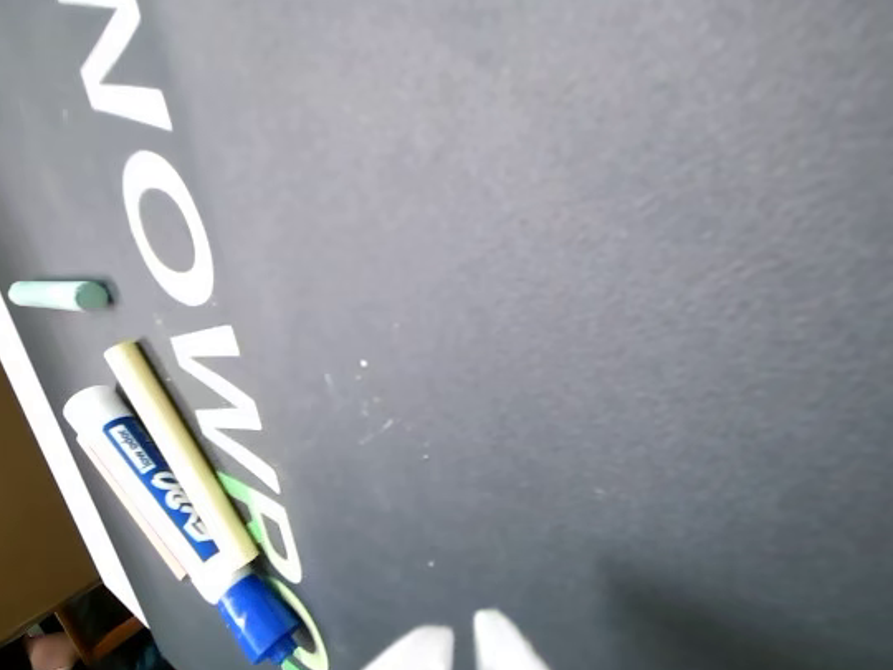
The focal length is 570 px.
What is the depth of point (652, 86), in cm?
6.1
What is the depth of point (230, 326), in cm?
14.2
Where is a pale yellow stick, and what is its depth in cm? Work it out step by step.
Pixel: (124, 359)
Edge pixels: (116, 344), (248, 563)
Apparent span = √((248 - 116)² + (563 - 344)²) = 256 px
Real span ≈ 8.1 cm
Depth = focal length × real span / apparent span = 570 × 8.1 / 256 = 18.0 cm
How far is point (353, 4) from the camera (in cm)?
8.2
